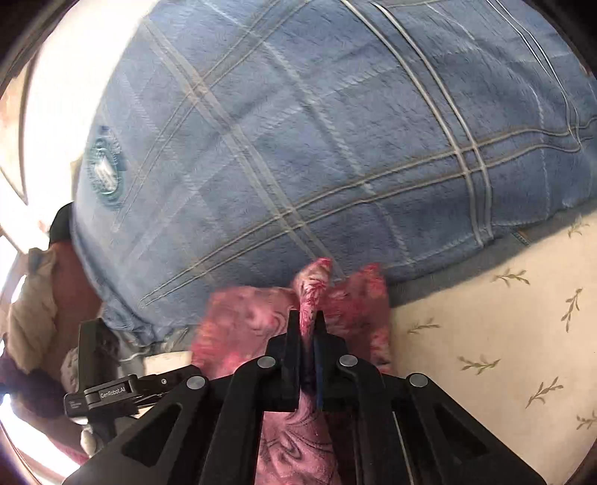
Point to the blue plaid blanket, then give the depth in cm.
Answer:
[317,149], 16.2 cm

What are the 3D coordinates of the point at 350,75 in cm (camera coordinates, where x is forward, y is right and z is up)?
(12.1, 3.4, 12.4)

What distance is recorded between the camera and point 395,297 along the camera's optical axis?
187 mm

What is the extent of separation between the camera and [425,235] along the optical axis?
0.168m

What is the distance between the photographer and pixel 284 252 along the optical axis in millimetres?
230

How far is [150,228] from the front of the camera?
11.34 inches

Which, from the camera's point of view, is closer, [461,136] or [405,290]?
[461,136]

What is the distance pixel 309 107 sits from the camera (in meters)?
0.145

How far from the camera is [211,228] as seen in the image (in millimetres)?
246

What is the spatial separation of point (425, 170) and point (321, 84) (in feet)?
0.322

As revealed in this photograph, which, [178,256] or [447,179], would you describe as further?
[178,256]

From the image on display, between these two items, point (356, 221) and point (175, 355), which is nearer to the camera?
point (356, 221)

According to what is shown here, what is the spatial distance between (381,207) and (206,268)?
0.228m

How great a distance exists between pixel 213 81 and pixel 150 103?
100 mm

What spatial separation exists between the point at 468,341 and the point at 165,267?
391mm

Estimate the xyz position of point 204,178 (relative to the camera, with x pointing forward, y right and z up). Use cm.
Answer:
(21.5, -10.1, 7.8)

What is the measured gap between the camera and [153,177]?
0.235 metres

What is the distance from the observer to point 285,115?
155mm
